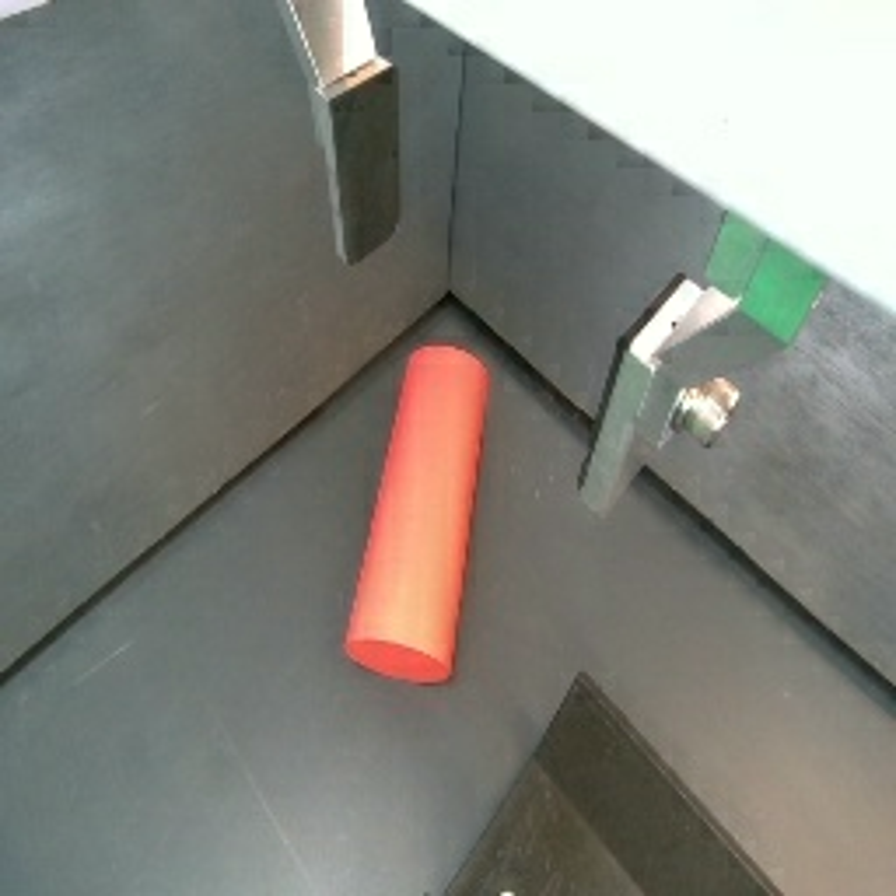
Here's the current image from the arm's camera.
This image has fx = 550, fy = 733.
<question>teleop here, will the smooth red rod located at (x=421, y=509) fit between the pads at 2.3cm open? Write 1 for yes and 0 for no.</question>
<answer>0</answer>
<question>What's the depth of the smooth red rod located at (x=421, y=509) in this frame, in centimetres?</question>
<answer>Somewhere near 29.0cm.</answer>
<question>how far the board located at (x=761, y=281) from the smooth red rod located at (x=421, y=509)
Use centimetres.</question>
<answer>roughly 21.4cm</answer>
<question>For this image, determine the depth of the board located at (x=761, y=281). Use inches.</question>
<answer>Looks like 3.6in.</answer>
